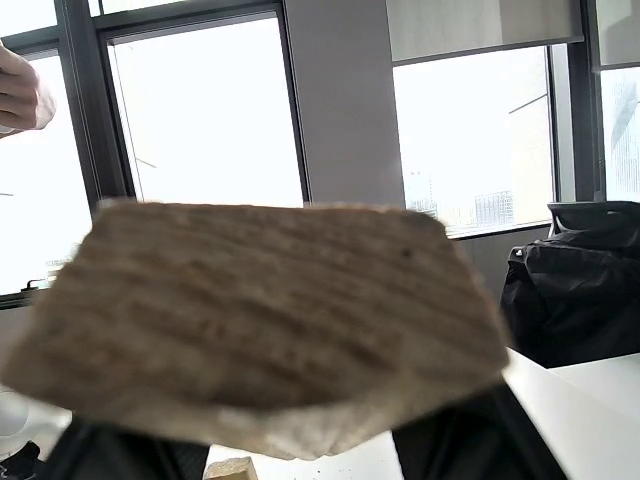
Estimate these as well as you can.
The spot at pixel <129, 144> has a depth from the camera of 162.3 centimetres.
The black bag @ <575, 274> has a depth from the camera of 81.2 centimetres.
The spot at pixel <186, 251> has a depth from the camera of 6.2 centimetres.
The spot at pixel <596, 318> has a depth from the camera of 78.0 centimetres.
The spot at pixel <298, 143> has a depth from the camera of 153.6 centimetres.
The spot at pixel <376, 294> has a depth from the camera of 6.0 centimetres.
